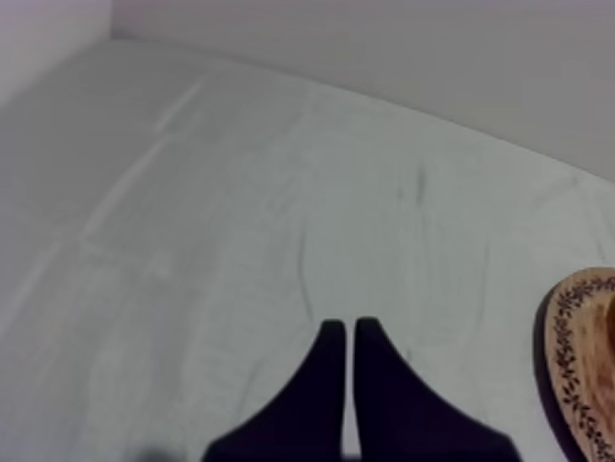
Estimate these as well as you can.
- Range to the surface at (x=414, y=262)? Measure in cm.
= 42.3
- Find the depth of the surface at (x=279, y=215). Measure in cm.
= 43.3
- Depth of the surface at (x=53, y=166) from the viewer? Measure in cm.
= 42.8
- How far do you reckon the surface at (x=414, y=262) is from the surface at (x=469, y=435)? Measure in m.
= 0.367
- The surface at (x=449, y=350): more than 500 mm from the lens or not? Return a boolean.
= false
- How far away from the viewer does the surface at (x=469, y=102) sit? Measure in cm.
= 64.0
